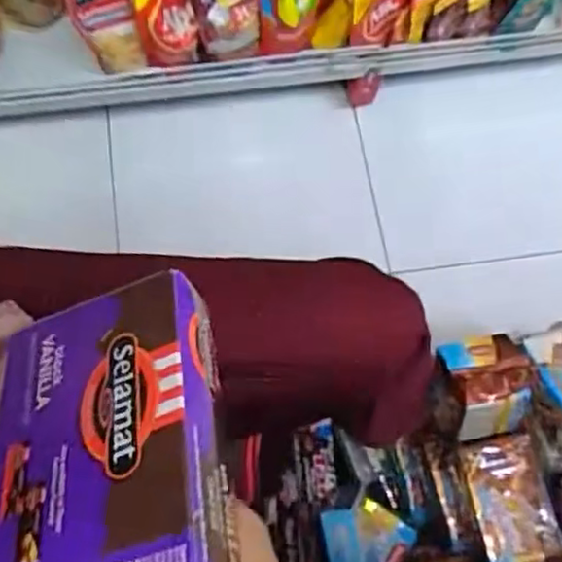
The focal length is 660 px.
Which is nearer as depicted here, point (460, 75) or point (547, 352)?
point (547, 352)

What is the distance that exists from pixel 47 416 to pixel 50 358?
0.085 feet

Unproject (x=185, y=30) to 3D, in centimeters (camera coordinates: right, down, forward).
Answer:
(-12.5, -32.7, 83.4)

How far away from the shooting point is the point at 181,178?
1052mm

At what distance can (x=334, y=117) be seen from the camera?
1.04 m

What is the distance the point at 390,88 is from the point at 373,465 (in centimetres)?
60.2

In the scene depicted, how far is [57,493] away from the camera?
0.23 m

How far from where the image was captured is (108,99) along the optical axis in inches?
35.65

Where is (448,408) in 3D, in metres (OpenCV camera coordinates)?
(0.170, 0.129, 0.696)

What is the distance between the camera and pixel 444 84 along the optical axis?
105.8 centimetres

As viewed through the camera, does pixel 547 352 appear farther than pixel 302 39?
No

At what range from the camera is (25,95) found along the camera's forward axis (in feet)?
2.86

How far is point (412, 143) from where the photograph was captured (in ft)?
3.63

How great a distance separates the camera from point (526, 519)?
67.5cm

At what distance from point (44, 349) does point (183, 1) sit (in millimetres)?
659

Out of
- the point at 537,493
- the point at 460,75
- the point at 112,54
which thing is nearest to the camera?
the point at 537,493

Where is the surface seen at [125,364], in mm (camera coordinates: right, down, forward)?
(-59, 31, 250)

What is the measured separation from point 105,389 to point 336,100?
0.87 metres

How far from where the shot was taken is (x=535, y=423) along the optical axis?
2.360ft

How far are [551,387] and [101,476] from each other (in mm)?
551

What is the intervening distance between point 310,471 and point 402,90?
0.64m

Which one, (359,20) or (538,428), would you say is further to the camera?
(359,20)

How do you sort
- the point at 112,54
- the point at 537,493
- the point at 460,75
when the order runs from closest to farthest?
the point at 537,493, the point at 112,54, the point at 460,75
